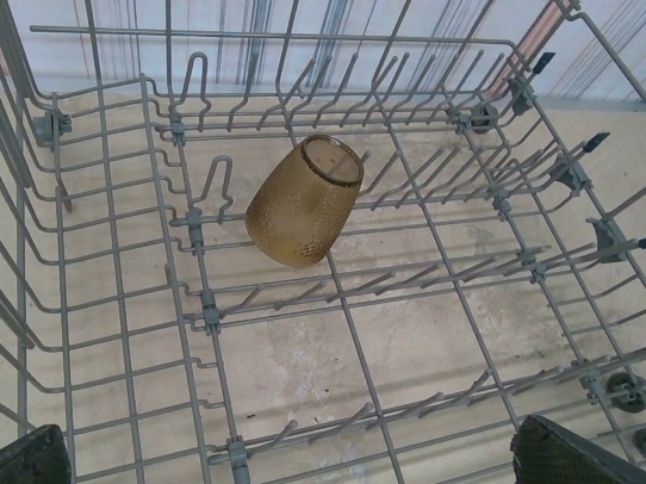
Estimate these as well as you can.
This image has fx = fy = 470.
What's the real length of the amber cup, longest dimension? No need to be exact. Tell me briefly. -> Around 10 cm, longest side.
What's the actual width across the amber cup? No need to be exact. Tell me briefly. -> My estimate is 7 cm.
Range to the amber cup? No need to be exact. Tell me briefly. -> That's 32 cm.
